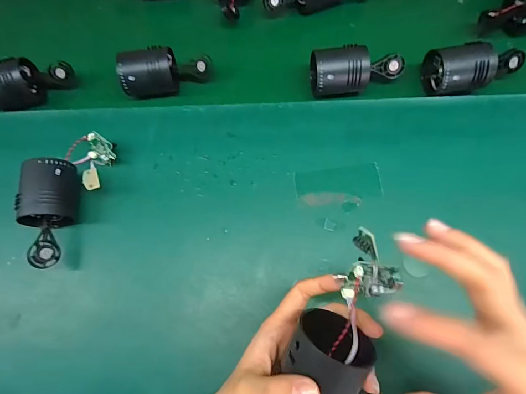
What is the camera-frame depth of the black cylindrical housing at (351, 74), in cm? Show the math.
Edges: (309, 73), (405, 64)
Physical span across the line of sight ≈ 12.2 cm
Apparent span = √((405 − 309)² + (73 − 64)²) = 96 px
Focal length ≈ 330 px
Depth = focal length × physical span ÷ apparent span = 330 × 12.2 ÷ 96 = 41.9 cm
